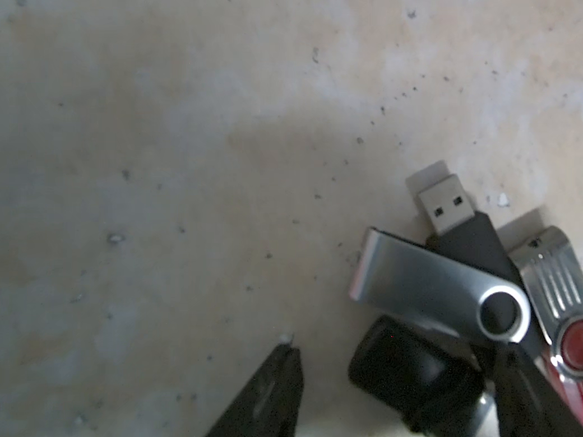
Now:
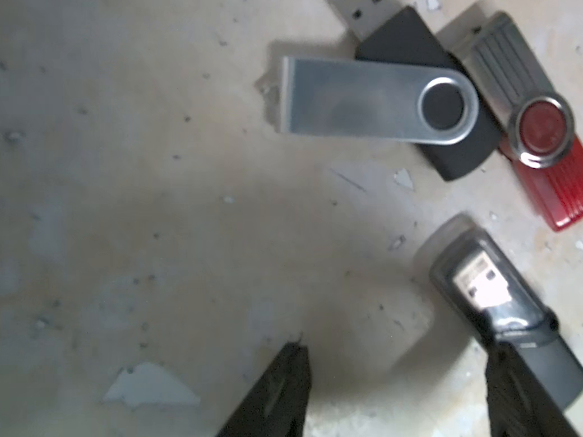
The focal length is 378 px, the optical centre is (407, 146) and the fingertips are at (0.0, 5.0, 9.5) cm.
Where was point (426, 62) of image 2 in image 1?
[491, 268]
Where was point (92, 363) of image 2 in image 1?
out of view
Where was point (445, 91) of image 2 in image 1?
[503, 299]
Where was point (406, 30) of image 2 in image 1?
[477, 234]
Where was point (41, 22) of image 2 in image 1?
[171, 145]
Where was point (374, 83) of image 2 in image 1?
[443, 277]
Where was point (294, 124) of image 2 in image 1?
[365, 293]
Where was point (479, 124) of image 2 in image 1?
[528, 333]
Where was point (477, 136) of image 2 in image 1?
[521, 342]
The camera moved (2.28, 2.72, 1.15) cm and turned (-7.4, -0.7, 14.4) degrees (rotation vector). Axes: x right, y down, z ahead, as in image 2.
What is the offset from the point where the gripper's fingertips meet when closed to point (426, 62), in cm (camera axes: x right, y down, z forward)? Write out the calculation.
Match in image 1: (491, 268)
Lens distortion: small, but non-square pixels can throw off triangulation
Estimated depth ≈ 8.8 cm
Right of the camera ≈ 0.5 cm
Down from the camera ≈ -1.8 cm
From the fingertips = (right, down, depth) - fingertips = (0.5, -1.8, 8.8) - (0.0, 5.0, 9.5) = (0.5, -6.8, -0.7) cm
Would closing now pinch that exact spot? no
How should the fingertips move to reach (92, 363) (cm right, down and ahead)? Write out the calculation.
Match in image 1: out of view, so can't triangulate
Estimated depth ≈ 8.6 cm
Right of the camera ≈ -7.2 cm
Down from the camera ≈ 4.6 cm
From the fingertips = (right, down, depth) - fingertips = (-7.2, 4.6, 8.6) - (0.0, 5.0, 9.5) = (-7.2, -0.4, -0.9) cm
Would closing now pinch that exact spot? no
